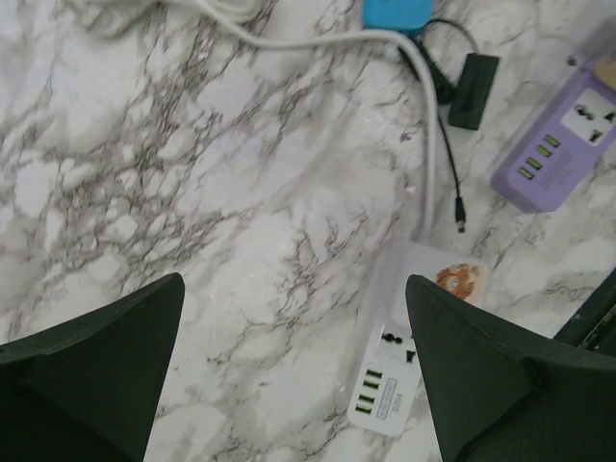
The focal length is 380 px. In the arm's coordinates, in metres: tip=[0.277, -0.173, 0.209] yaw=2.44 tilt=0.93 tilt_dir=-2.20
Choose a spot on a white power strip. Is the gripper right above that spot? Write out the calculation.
White power strip: pixel (390, 372)
Spot straight below the gripper: (324, 267)
Gap right in the picture ≈ 0.055 m
Gap up in the picture ≈ -0.085 m
Picture right, in the arm's axes = (cos(yaw), sin(yaw)) = (cos(2.44), sin(2.44)) = (-0.764, 0.645)
Picture up, in the arm's axes = (-sin(yaw), cos(yaw)) = (-0.645, -0.764)
Move = gap right × picture right + gap up × picture up = 0.055 × (-0.764, 0.645) + (-0.085) × (-0.645, -0.764) = (0.013, 0.100) m
Goal = tip + move = (0.277, -0.173) + (0.013, 0.100) = (0.290, -0.073) m
Length of the move = √(0.013² + 0.100²) = 0.101 m
Lined up (within 0.02 m)? 0.101 ≥ 0.02, so no
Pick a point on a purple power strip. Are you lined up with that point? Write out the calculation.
Purple power strip: pixel (563, 144)
Spot straight below the gripper: (324, 267)
Gap right in the picture ≈ 0.189 m
Gap up in the picture ≈ 0.096 m
Picture right, in the arm's axes = (cos(yaw), sin(yaw)) = (cos(2.44), sin(2.44)) = (-0.764, 0.645)
Picture up, in the arm's axes = (-sin(yaw), cos(yaw)) = (-0.645, -0.764)
Move = gap right × picture right + gap up × picture up = 0.189 × (-0.764, 0.645) + 0.096 × (-0.645, -0.764) = (-0.206, 0.049) m
Goal = tip + move = (0.277, -0.173) + (-0.206, 0.049) = (0.071, -0.124) m
Length of the move = √((-0.206)² + 0.049²) = 0.212 m
Lined up (within 0.02 m)? 0.212 ≥ 0.02, so no
